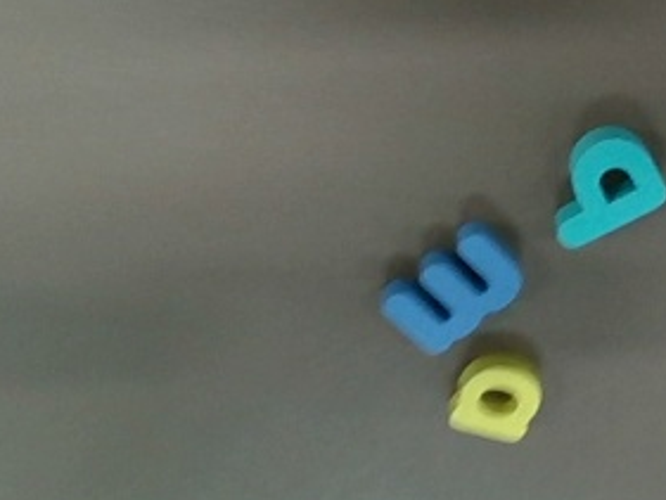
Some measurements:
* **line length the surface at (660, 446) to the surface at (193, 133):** 16.9 centimeters
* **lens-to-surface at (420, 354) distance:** 26.8 centimeters
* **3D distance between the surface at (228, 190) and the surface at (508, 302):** 8.0 centimeters
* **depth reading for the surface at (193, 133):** 23.9 centimeters
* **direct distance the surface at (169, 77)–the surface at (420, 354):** 10.4 centimeters
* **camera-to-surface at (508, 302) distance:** 24.9 centimeters
